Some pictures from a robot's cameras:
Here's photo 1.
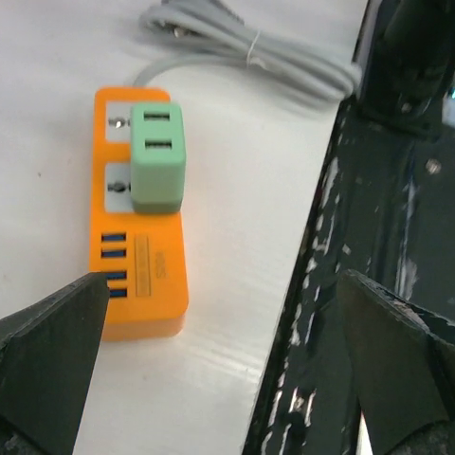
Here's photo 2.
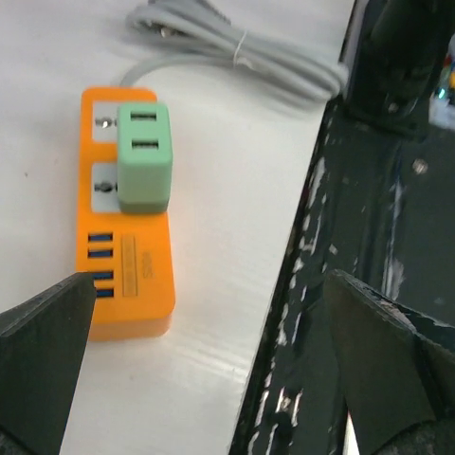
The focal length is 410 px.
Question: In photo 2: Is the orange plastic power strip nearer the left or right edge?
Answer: Left

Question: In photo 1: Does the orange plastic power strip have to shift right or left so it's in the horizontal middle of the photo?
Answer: Right

